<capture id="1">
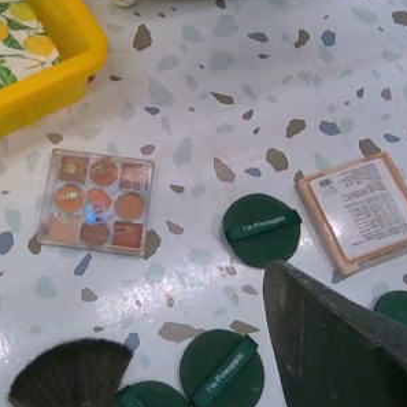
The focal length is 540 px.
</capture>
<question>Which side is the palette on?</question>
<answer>Left</answer>
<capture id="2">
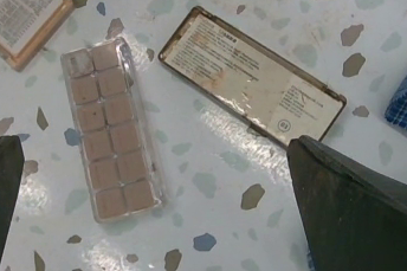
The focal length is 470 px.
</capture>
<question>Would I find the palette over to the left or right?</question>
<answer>Left</answer>
